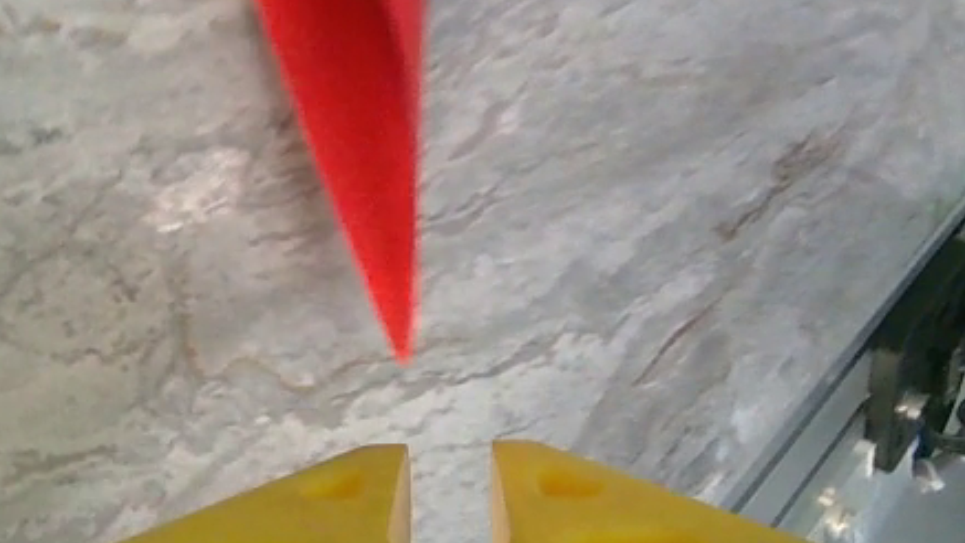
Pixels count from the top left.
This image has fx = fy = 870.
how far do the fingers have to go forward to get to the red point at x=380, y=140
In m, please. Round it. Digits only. 0.03
